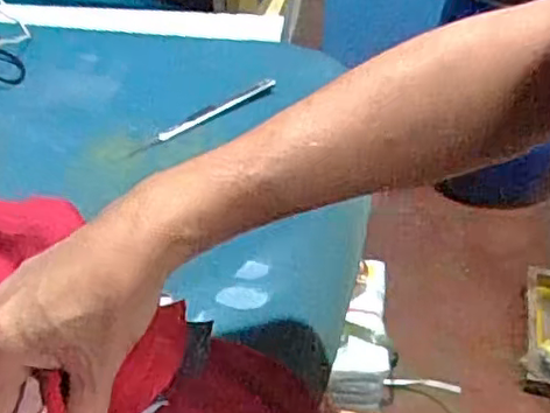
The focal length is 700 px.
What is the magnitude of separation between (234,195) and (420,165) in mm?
110

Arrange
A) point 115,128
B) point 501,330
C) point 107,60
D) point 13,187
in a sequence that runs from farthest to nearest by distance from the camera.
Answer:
1. point 501,330
2. point 107,60
3. point 115,128
4. point 13,187

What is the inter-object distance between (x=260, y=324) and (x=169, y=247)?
0.428ft

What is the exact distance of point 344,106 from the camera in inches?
14.76

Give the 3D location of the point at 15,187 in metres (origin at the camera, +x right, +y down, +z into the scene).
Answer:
(-0.207, -0.015, 0.561)

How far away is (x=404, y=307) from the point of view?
1.33m

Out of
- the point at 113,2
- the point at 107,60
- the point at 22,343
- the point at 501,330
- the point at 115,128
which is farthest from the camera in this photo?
the point at 501,330

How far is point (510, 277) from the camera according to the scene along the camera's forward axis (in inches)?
53.76

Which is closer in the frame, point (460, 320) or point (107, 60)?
point (107, 60)

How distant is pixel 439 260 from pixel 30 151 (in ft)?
3.11

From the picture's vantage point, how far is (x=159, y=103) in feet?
2.09

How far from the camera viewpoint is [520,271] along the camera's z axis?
1.38 m

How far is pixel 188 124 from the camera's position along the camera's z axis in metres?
0.61

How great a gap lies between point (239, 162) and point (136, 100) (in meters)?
0.32

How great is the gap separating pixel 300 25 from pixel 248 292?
1461 mm

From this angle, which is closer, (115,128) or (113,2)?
(115,128)

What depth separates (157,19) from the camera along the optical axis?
794mm

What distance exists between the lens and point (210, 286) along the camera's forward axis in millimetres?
473

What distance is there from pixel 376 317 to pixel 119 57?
66.0 centimetres

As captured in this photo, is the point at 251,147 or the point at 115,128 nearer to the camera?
the point at 251,147

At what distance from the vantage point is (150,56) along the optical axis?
706 mm

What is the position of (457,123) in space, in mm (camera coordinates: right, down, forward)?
(101, -46, 382)

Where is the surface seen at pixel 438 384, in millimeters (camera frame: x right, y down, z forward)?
(279, 302, 1179)
